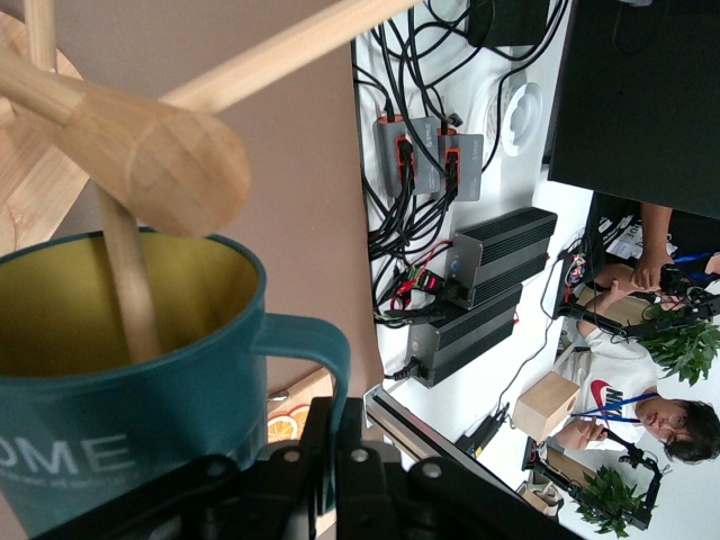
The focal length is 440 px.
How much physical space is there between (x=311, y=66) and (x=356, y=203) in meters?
0.158

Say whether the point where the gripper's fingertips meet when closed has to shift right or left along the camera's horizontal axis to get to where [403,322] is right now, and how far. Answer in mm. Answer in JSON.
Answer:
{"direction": "right", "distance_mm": 70}

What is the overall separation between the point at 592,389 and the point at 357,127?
1695 millimetres

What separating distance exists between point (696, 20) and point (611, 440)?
1606 millimetres

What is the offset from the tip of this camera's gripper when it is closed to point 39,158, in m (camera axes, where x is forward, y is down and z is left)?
(0.128, -0.141, 0.208)

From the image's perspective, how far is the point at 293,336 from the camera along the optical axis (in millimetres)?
125

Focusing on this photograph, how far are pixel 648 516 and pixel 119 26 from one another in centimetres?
179.3

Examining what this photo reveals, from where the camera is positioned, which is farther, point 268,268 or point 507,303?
point 507,303

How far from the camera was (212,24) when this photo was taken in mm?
340

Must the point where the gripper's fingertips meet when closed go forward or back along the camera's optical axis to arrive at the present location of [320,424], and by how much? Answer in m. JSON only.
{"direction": "back", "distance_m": 0.024}

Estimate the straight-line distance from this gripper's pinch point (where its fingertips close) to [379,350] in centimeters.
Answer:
51.8

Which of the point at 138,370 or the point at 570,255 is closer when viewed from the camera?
the point at 138,370

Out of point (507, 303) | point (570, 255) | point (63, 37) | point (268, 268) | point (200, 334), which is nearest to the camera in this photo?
point (200, 334)

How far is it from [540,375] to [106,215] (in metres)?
1.335

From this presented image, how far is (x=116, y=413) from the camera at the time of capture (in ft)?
0.316

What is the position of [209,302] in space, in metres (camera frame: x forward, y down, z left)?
(0.160, 0.010, 0.057)

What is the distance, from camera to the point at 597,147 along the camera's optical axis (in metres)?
0.576

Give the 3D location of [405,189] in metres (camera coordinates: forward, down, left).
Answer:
(0.473, -0.092, -0.046)

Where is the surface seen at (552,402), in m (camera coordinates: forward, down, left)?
(1.212, 0.356, -0.529)

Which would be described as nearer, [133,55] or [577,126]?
[133,55]

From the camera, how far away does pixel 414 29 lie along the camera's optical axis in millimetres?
487

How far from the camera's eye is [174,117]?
8.0 centimetres

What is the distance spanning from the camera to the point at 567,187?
90.9cm

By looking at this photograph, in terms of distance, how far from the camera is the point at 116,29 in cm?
30.1

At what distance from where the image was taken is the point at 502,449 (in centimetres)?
129.6

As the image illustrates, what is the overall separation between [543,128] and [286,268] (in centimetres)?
53.9

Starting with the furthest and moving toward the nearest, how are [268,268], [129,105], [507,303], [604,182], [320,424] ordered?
[507,303], [604,182], [268,268], [320,424], [129,105]
